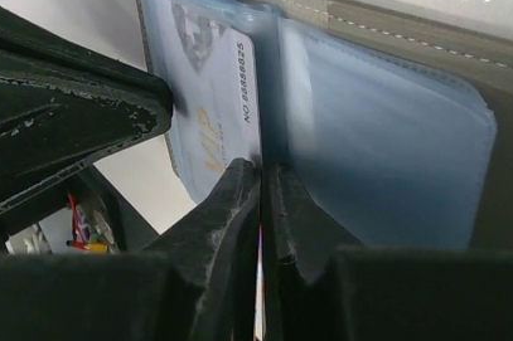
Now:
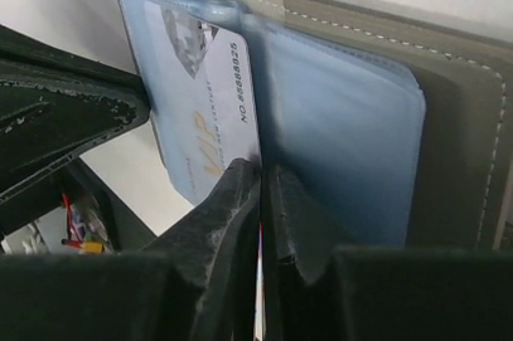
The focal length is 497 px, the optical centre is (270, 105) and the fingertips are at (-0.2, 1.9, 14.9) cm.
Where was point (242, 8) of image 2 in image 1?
[278, 12]
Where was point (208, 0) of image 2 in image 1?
[240, 3]
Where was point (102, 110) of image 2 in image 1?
[120, 115]
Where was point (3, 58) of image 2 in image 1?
[12, 52]
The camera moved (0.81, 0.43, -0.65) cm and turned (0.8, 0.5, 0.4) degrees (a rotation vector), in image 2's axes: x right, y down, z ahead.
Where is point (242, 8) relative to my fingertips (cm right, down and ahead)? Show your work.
Match in image 1: (278, 12)
Lens distortion: small
Without the rotation = (278, 12) rotated by (-0.8, -0.5, -0.4) degrees = (273, 19)
Shift in x = 273 − 242 = 31 px
Pixels from centre = 273 − 270 = 3 px
Depth = (focal length × move right − pixels from centre × move ahead) ÷ shift = (497 × 0.81 − 3 × (-0.65)) ÷ 31 = (402.57 − (-1.95)) ÷ 31 = 404.52 ÷ 31 = 13.0 cm
Right of the camera = (x − centre x) × depth ÷ focal length = (242 − 270) × 13.0 ÷ 497 = -0.7 cm
Down from the camera = (y − centre y) × depth ÷ focal length = (8 − 105) × 13.0 ÷ 497 = -2.5 cm
Offset = (right, down, depth) − fingertips = (-0.7, -2.5, 13.0) − (-0.2, 1.9, 14.9) = (-0.5, -4.4, -1.9) cm
Between the fingers? no
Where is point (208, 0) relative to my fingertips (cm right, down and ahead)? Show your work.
Match in image 1: (240, 3)
Lens distortion: small
Without the rotation = (240, 3) rotated by (-0.8, -0.5, -0.4) degrees = (235, 10)
Shift in x = 235 − 208 = 27 px
Pixels from centre = 235 − 270 = -35 px
Depth = (focal length × move right − pixels from centre × move ahead) ÷ shift = (497 × 0.81 − (-35) × (-0.65)) ÷ 27 = (402.57 − 22.75) ÷ 27 = 379.82 ÷ 27 = 14.1 cm
Right of the camera = (x − centre x) × depth ÷ focal length = (208 − 270) × 14.1 ÷ 497 = -1.8 cm
Down from the camera = (y − centre y) × depth ÷ focal length = (0 − 105) × 14.1 ÷ 497 = -3.0 cm
Offset = (right, down, depth) − fingertips = (-1.8, -3.0, 14.1) − (-0.2, 1.9, 14.9) = (-1.6, -4.9, -0.8) cm
Between the fingers? no
